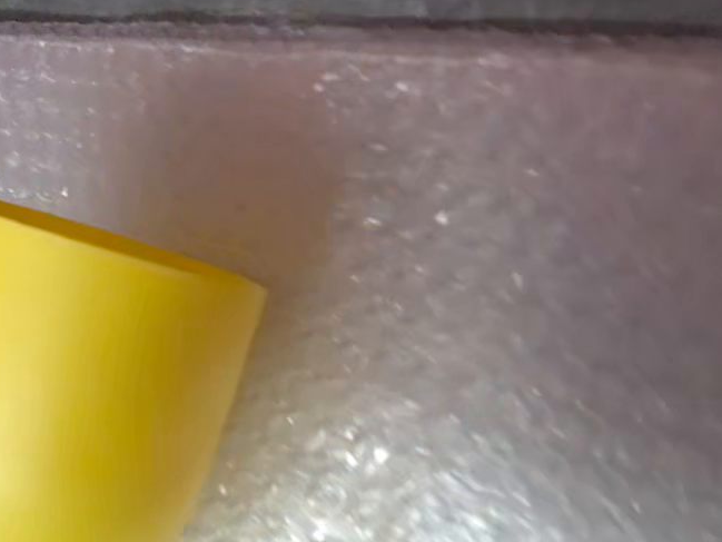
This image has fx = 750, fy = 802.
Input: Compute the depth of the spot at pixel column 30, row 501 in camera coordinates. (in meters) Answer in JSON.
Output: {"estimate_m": 0.138}
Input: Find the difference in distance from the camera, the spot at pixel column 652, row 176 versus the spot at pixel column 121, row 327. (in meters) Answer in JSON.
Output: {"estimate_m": 0.051}
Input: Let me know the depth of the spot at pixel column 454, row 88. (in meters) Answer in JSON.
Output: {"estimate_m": 0.207}
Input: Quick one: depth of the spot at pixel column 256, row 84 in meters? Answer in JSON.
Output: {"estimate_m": 0.223}
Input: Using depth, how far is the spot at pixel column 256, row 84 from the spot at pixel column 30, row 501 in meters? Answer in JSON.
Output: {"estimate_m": 0.132}
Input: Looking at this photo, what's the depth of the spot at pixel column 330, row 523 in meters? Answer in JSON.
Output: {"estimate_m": 0.197}
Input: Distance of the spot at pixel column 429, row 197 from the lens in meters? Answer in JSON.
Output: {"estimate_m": 0.204}
